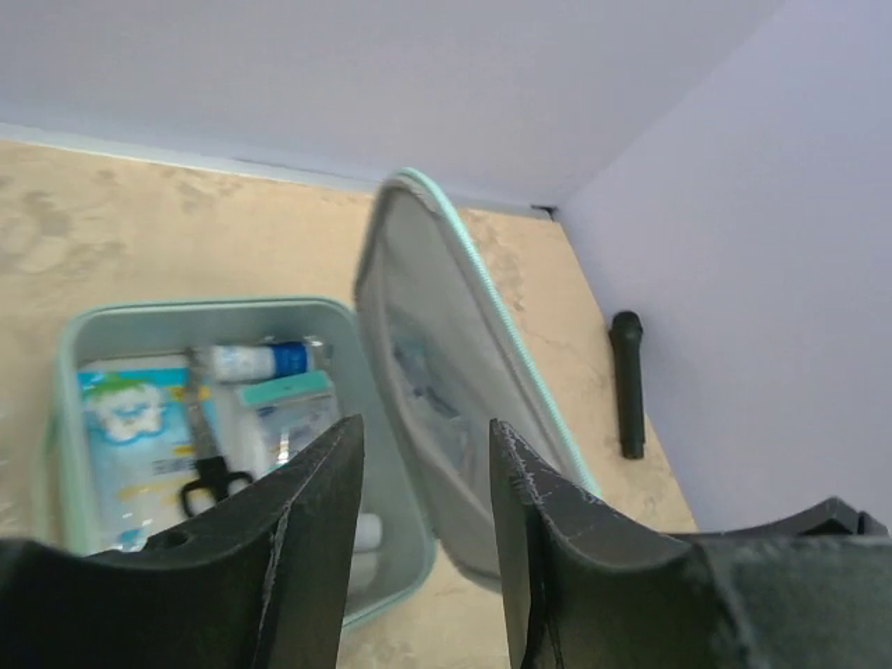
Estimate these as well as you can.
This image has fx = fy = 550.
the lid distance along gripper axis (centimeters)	11.9
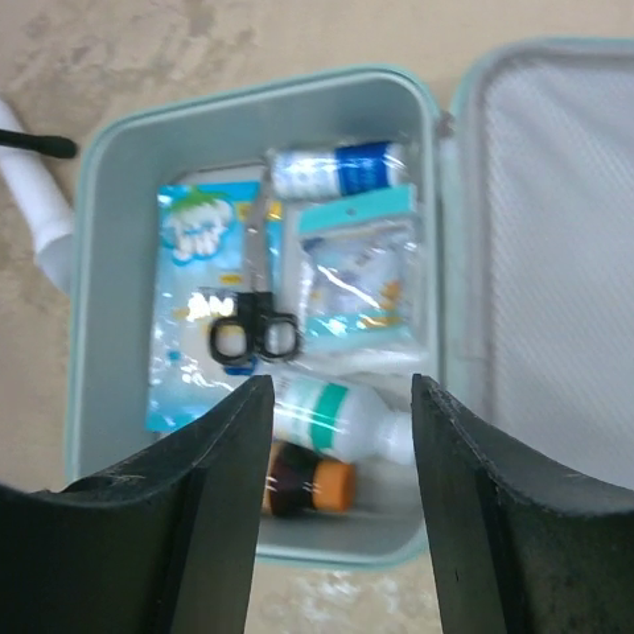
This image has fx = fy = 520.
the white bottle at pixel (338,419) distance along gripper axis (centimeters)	6.0
